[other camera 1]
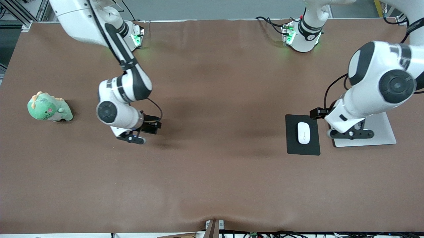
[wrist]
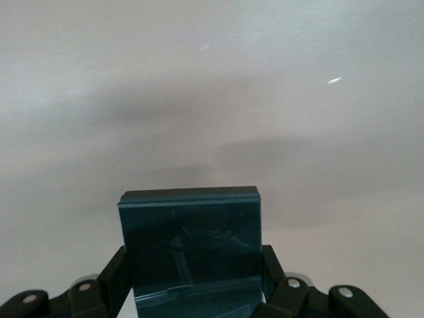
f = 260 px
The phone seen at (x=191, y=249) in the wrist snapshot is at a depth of 5.2 in.
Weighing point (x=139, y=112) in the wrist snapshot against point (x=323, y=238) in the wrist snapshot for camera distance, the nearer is point (x=139, y=112) in the wrist snapshot.
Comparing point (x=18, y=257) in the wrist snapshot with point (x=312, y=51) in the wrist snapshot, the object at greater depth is point (x=18, y=257) in the wrist snapshot.
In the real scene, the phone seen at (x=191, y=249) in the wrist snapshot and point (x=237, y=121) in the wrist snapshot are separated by 4.3 in, point to point.
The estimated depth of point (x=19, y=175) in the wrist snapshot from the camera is 8.9 in.
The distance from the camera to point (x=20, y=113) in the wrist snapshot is 8.1 in.
